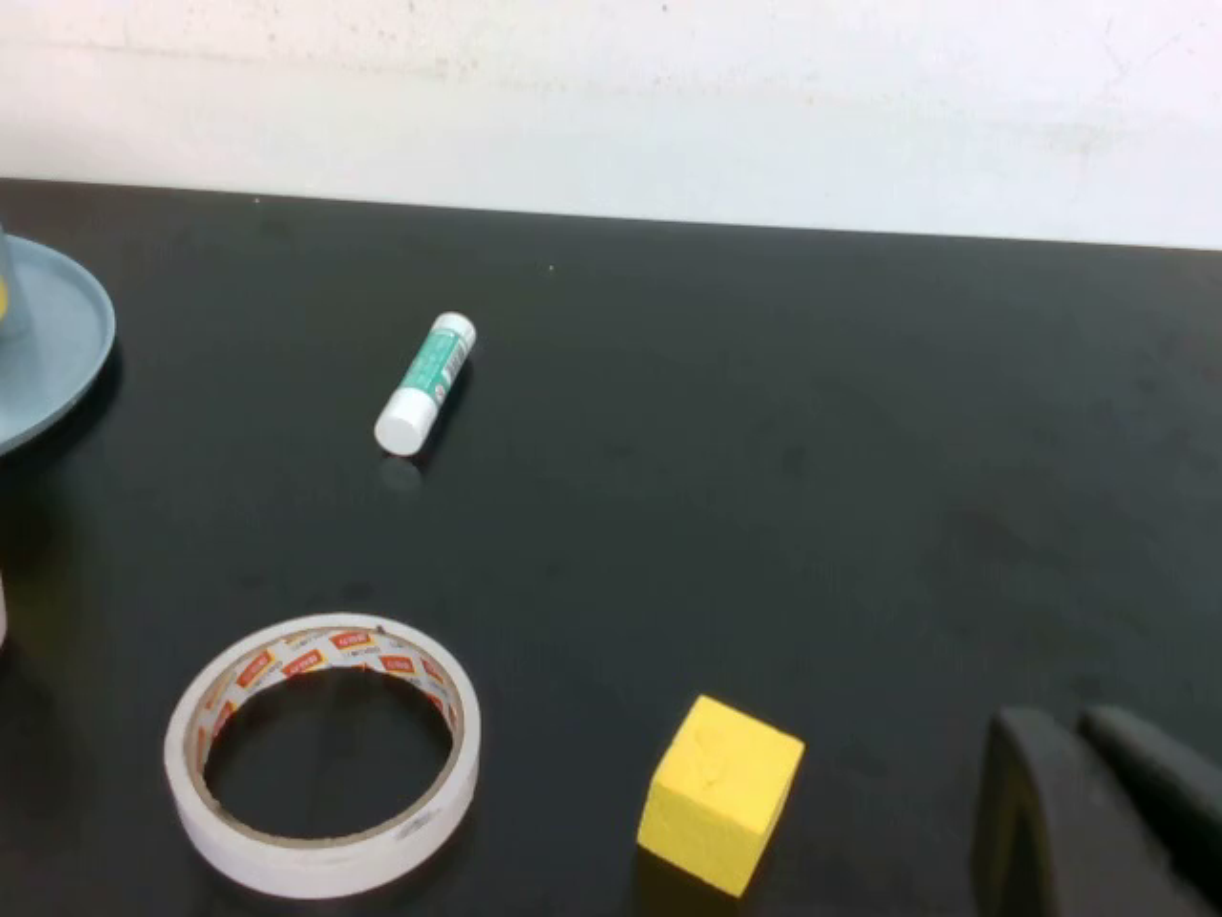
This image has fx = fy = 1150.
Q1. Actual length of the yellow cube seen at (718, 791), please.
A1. 5.0 centimetres

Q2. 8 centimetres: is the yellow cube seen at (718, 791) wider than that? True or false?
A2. false

